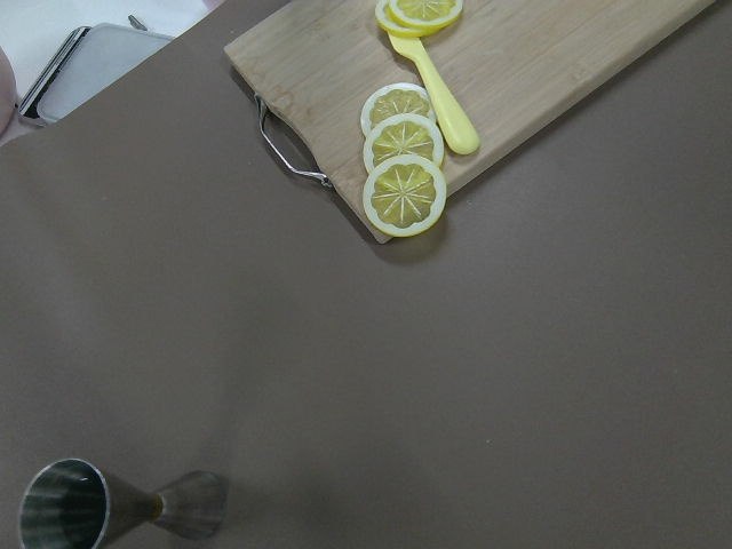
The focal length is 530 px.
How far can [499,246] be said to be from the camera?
0.36m

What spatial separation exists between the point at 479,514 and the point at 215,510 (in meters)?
0.17

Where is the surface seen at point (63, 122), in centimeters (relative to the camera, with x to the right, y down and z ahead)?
(-28.3, -14.4, 49.5)

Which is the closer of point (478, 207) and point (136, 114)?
point (478, 207)

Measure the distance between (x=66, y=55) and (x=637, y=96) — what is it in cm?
64.1

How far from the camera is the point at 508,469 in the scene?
30.9 cm

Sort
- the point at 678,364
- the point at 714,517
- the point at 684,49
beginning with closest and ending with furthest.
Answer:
1. the point at 714,517
2. the point at 678,364
3. the point at 684,49

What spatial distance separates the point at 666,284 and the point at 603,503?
5.38 inches

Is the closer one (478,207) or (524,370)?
(524,370)

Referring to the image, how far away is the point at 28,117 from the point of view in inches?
24.90

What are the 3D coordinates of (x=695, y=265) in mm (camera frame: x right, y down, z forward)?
(203, -7, 327)

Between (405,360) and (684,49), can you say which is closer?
(405,360)

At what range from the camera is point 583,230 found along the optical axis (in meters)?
0.35

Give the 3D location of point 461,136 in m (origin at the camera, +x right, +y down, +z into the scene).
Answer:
(0.065, -0.097, 0.366)

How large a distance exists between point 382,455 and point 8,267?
1.165 ft

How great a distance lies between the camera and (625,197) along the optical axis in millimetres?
353

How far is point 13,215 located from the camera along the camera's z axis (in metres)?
0.47

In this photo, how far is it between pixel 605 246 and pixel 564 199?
42mm

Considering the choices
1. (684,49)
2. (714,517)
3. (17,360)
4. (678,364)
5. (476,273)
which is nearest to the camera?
(714,517)

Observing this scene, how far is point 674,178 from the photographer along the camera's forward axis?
35.0cm

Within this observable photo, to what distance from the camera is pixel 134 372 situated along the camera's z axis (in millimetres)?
387

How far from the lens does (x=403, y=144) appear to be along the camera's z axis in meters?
0.38

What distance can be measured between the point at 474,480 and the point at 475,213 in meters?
0.17
